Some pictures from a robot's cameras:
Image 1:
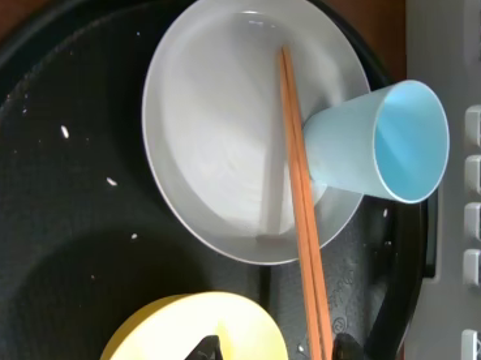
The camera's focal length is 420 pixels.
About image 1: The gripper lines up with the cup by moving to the right.
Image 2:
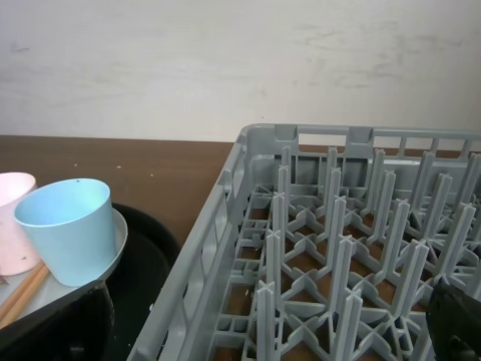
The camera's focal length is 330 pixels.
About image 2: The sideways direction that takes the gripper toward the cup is left.
